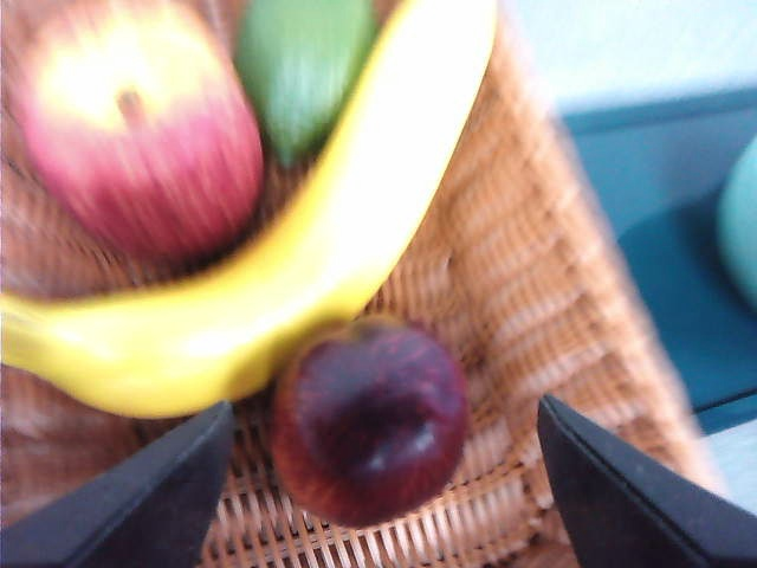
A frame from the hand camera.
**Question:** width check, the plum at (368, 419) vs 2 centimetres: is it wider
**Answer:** Yep

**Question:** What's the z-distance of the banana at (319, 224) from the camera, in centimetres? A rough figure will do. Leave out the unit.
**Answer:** 18

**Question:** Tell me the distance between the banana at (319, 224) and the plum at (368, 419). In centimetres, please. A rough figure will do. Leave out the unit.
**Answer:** 7

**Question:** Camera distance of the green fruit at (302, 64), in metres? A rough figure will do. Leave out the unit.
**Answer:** 0.20

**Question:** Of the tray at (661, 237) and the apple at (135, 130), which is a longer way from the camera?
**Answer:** tray

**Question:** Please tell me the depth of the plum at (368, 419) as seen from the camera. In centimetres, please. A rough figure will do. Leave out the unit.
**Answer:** 14

